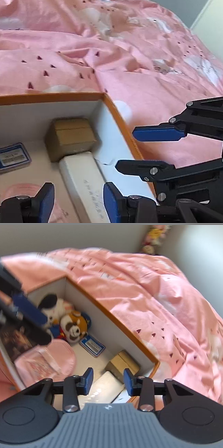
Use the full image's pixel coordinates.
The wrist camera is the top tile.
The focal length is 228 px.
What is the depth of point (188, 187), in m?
0.149
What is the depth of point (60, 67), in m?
0.437
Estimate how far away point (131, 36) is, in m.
0.769
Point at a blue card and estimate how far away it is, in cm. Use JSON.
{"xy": [13, 157], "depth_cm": 33.1}
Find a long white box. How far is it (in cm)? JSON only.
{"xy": [88, 189], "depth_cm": 32.5}
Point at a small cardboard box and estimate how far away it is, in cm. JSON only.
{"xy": [71, 137], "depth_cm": 33.1}
